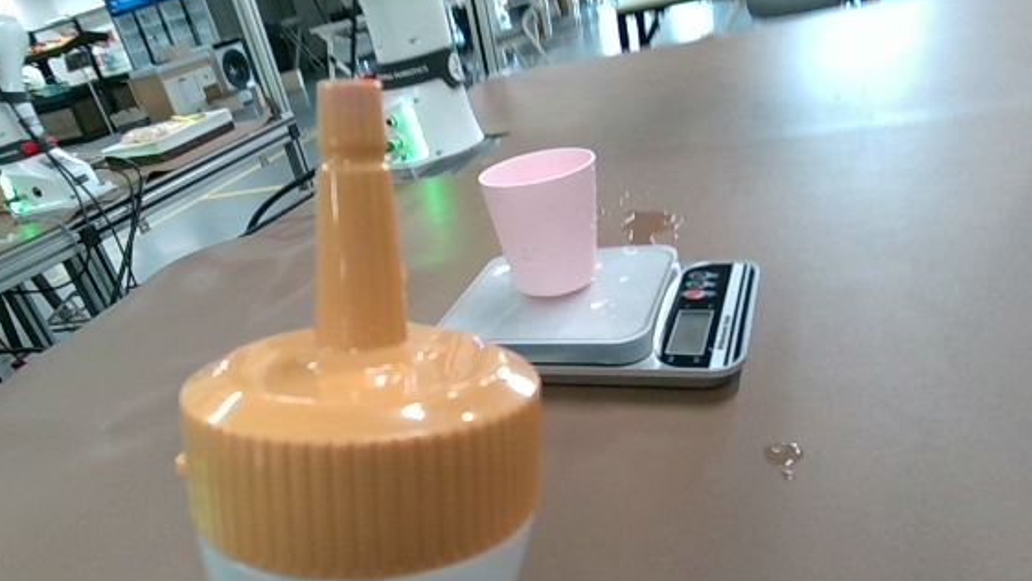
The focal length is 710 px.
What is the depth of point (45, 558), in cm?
42.8
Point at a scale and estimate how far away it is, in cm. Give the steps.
Location: (657, 320)
Endpoints: (452, 309), (751, 318)
Apparent span = sqrt((751 - 452)^2 + (318 - 309)^2) = 299 px
Actual span: about 19.8 cm
Depth = focal length * actual span / apparent span = 710 * 19.8 / 299 = 47.0 cm
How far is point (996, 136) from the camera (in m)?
0.647
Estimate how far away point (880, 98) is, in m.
0.824
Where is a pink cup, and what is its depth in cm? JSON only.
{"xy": [539, 195], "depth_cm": 43.5}
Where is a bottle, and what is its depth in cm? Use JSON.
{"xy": [359, 464], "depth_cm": 7.7}
